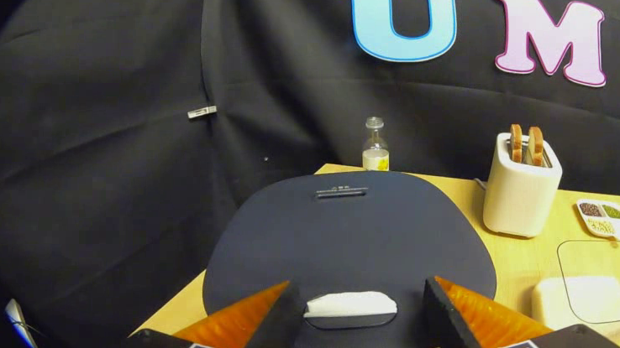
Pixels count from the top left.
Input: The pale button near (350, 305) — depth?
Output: approximately 13.1 cm
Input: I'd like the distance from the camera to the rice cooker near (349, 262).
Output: approximately 16.5 cm
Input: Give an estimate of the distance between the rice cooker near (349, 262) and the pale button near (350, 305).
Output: approximately 3.8 cm
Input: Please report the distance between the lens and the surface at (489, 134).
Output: approximately 59.5 cm
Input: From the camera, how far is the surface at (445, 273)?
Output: approximately 14.2 cm
